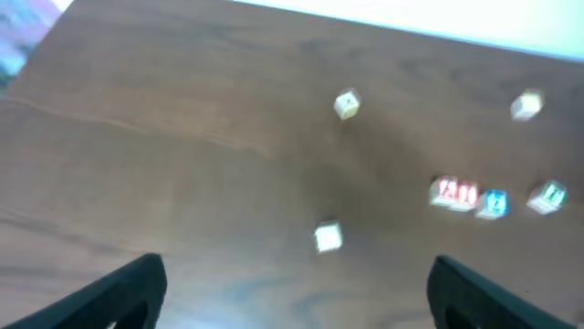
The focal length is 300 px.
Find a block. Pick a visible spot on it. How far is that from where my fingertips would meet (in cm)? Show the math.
Where the fingertips would meet: at (291, 269), depth ≈ 9.5 cm
Block: at (348, 101), depth ≈ 50.3 cm
Forward = object depth − fingertip depth = 50.3 − 9.5 = 40.8 cm
Right of the fingertips ≈ 9.2 cm
Down from the fingertips ≈ -14.0 cm
Total distance = √(forward² + right² + down²) = √(40.8² + 9.2² + (-14.0)²) = 44.1 cm
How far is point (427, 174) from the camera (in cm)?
49.0
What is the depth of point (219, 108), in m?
0.528
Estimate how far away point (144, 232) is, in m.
0.436
